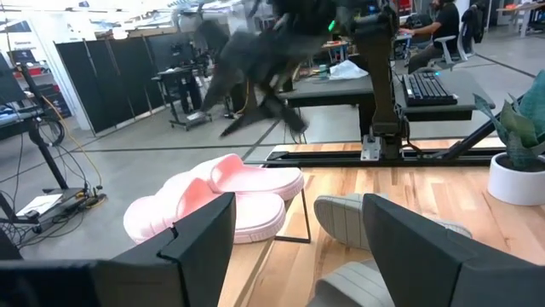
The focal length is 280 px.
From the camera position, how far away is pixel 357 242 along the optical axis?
0.523m

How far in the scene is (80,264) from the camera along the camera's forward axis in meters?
0.035

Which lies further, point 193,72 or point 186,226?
point 193,72

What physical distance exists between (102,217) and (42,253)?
502mm

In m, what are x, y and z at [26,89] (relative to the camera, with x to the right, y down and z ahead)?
(-2.150, -0.574, 2.363)

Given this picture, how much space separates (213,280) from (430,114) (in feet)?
3.725

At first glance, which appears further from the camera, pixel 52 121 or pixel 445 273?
pixel 52 121

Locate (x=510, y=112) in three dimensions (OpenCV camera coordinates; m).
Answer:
(0.452, -0.085, 0.524)

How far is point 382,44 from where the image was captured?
568mm

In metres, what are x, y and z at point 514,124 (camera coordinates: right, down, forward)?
(0.467, -0.063, 0.532)

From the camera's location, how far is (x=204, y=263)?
72 millimetres

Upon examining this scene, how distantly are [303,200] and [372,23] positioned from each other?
1.398ft

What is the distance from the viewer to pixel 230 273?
29.9 centimetres

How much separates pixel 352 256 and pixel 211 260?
1.647ft

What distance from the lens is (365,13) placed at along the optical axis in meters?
0.529

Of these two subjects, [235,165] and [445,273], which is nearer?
[445,273]

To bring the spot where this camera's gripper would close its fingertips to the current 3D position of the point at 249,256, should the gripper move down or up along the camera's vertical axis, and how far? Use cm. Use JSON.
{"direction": "down", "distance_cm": 9.8}

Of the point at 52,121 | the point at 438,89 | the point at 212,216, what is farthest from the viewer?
the point at 52,121

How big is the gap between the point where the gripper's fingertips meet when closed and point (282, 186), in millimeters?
327

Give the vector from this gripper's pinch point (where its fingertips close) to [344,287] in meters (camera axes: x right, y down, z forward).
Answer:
(0.085, 0.162, 0.269)

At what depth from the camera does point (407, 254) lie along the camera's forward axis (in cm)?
7.6

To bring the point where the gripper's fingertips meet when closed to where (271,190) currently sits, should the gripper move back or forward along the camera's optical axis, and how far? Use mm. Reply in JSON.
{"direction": "forward", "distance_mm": 324}

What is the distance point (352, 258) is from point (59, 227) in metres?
3.025

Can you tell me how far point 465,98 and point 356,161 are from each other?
549 millimetres

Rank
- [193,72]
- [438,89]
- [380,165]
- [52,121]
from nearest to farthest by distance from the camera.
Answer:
[380,165] → [438,89] → [52,121] → [193,72]

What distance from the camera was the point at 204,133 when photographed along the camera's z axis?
13.849 feet

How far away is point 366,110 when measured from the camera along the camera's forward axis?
1103mm
